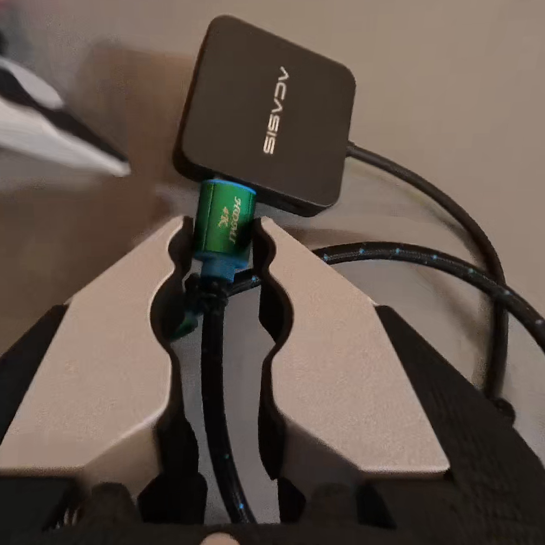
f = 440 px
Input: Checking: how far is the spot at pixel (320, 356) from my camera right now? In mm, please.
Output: 85 millimeters
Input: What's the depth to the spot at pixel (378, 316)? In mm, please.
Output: 95 millimeters
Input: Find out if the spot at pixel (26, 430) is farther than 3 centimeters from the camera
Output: yes
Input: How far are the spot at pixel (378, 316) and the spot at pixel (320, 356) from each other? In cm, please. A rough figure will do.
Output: 2 centimeters
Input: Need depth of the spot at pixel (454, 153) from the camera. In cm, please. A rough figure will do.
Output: 20 centimeters
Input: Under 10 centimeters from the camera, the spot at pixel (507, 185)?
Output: no
